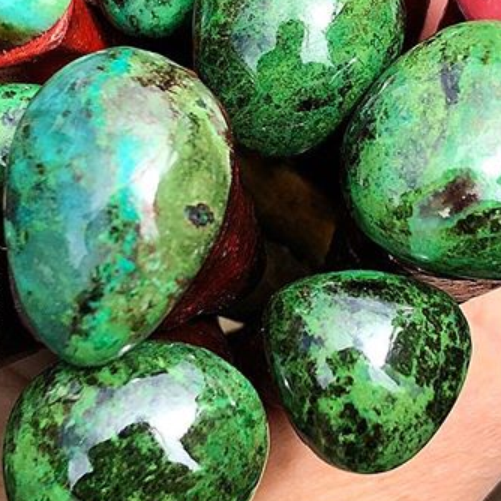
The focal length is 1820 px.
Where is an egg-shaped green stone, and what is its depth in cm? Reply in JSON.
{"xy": [113, 200], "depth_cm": 15.9}
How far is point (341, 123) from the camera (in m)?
0.177
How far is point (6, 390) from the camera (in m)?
0.217
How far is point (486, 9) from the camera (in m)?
0.183
